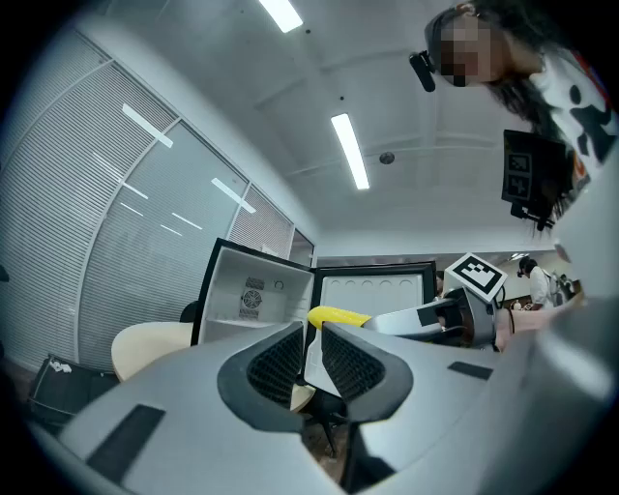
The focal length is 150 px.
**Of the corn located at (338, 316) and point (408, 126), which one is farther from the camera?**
Point (408, 126)

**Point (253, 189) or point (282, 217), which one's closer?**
Point (253, 189)

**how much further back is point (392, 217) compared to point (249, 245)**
100 cm

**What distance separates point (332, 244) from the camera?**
315 cm

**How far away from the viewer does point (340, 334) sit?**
8 cm

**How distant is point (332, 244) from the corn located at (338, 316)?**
302 cm

